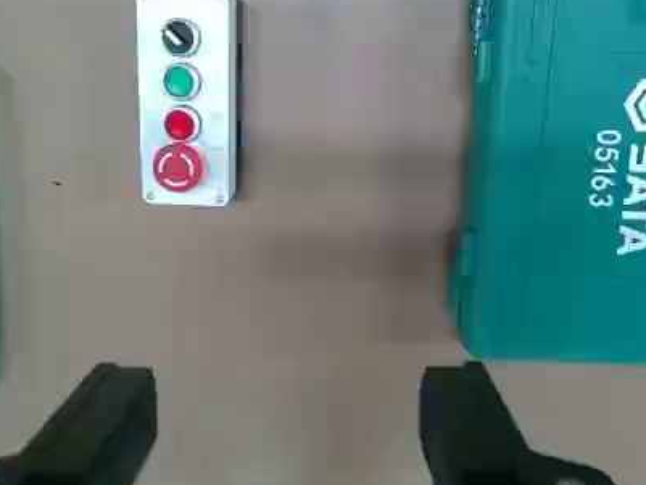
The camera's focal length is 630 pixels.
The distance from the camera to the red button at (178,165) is 49.4 cm.
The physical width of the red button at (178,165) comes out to 4.0 cm.
